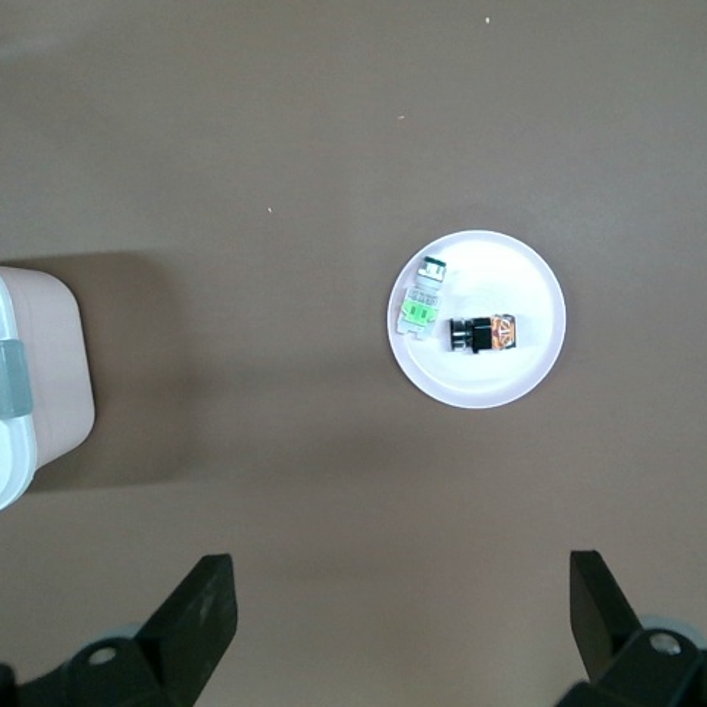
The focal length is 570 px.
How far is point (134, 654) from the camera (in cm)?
10.5
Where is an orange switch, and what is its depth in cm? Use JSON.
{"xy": [483, 335], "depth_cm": 58.7}
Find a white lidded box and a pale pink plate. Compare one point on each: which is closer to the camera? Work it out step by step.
White lidded box: pixel (9, 383), depth: about 46.6 cm
Pale pink plate: pixel (480, 389), depth: about 61.2 cm
Comparison: 46.6 < 61.2
Closer: white lidded box
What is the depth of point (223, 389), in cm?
62.2
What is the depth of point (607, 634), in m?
0.11
